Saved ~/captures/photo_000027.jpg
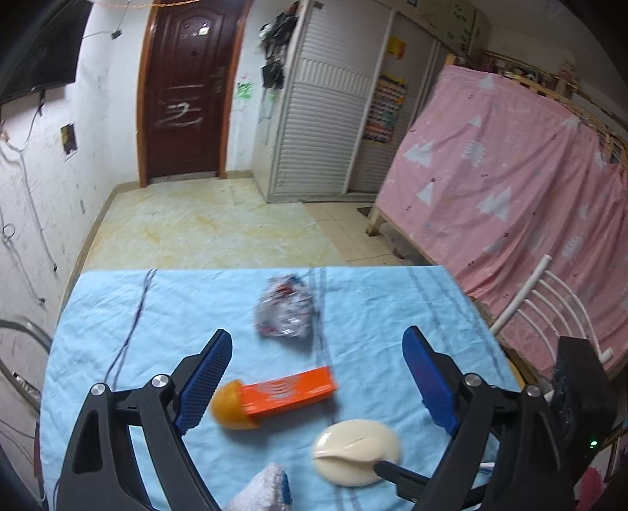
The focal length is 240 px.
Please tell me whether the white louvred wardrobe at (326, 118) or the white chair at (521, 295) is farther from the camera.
the white louvred wardrobe
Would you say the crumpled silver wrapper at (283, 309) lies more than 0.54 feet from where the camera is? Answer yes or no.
yes
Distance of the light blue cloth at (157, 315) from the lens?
0.7 feet
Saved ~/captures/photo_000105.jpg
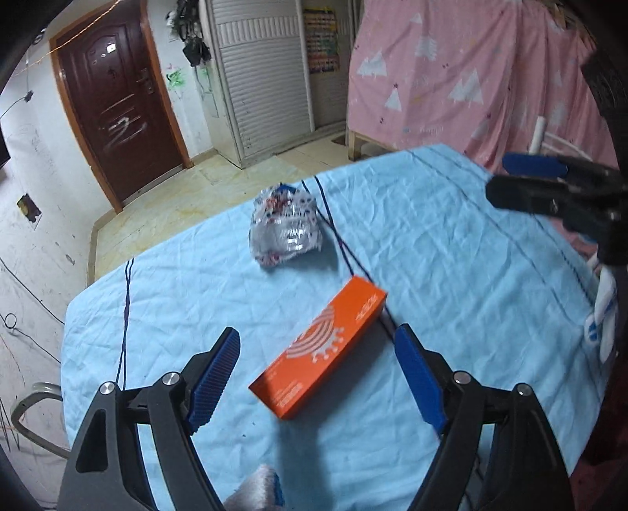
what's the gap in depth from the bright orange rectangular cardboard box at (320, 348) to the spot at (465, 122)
2.6 feet
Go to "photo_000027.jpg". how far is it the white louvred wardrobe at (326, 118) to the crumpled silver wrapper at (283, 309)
6.2 feet
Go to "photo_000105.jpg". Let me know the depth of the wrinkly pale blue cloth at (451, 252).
0.6 feet
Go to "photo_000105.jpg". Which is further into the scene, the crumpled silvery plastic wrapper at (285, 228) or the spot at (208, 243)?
the spot at (208, 243)
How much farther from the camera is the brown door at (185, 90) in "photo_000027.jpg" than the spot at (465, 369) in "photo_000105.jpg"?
4.5 feet
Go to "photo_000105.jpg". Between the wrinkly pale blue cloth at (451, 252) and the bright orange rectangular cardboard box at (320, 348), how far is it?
0.5 feet
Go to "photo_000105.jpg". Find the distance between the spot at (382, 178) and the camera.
0.8 feet
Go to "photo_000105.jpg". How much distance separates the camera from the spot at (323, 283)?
0.6 feet
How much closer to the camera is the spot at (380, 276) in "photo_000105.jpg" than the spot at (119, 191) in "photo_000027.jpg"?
5.0 feet
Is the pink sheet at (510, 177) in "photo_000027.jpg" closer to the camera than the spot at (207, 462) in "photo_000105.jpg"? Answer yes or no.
no
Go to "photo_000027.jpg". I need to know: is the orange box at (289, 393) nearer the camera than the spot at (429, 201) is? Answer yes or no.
yes
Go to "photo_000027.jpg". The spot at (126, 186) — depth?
5.7 feet
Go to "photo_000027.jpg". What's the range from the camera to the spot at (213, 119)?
5.9 feet
